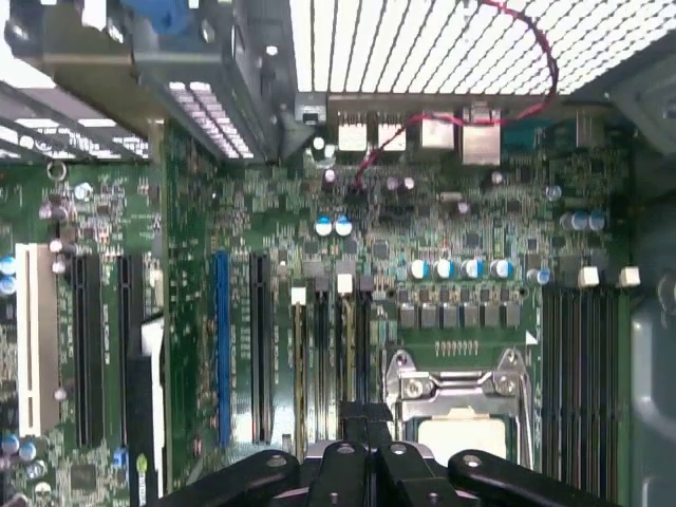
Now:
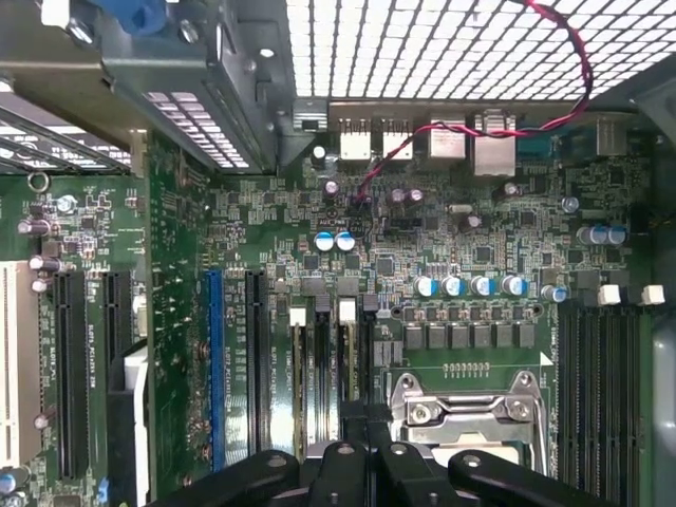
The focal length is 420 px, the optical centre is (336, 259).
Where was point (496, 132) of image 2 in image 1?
[482, 124]
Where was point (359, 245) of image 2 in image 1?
[356, 231]
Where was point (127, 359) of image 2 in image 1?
[144, 327]
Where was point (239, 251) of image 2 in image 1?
[243, 237]
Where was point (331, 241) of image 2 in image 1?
[329, 226]
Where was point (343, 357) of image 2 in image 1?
[341, 336]
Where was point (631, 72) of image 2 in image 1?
[601, 69]
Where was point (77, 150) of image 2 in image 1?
[94, 141]
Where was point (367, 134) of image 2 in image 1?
[363, 126]
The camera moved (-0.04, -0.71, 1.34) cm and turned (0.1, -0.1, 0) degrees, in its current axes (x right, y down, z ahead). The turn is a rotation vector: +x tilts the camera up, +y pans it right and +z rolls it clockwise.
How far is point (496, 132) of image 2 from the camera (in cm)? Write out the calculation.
Same point in image 1: (482, 124)
Lens distortion: small
Corrected for the turn = (482, 124) rotated by (-0.1, 0.1, 0) degrees = (483, 125)
Disparity in x = 483 − 496 = -13 px
Pixels from centre = 483 − 336 = 147 px
Depth = (focal length × move right − pixels from centre × move ahead) ÷ disparity = (420 × (-0.04) − 147 × 1.34) ÷ (-13) = (-16.8 − 196.98) ÷ (-13) = -213.78 ÷ (-13) = 16.4 cm
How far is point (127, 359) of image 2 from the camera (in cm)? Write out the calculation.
Same point in image 1: (144, 327)
Lens distortion: small
Corrected for the turn = (144, 327) rotated by (-0.1, 0.1, 0) degrees = (145, 328)
Disparity in y = 328 − 359 = -31 px
Pixels from centre = 328 − 259 = 69 px
Depth = (focal length × move down − pixels from centre × move ahead) ÷ disparity = (420 × (-0.71) − 69 × 1.34) ÷ (-31) = (-298.2 − 92.46) ÷ (-31) = -390.66 ÷ (-31) = 12.6 cm
